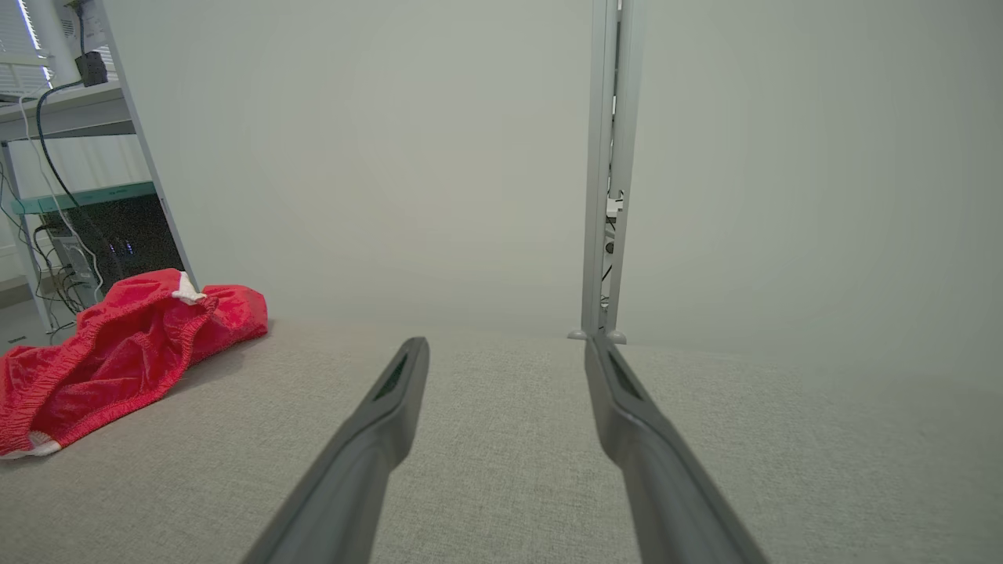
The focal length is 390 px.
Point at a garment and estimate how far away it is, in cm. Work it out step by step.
Position in the image: (101, 359)
Opposite edges: (89, 308), (148, 404)
Span in pixels = √((148 − 89)² + (404 − 308)²) = 113 px
Real span ≈ 10.2 cm
Depth = focal length × real span ÷ span in pixels = 390 × 10.2 ÷ 113 = 35.2 cm
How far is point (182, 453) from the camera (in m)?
0.299
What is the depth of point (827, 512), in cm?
22.2
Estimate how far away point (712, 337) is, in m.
0.665
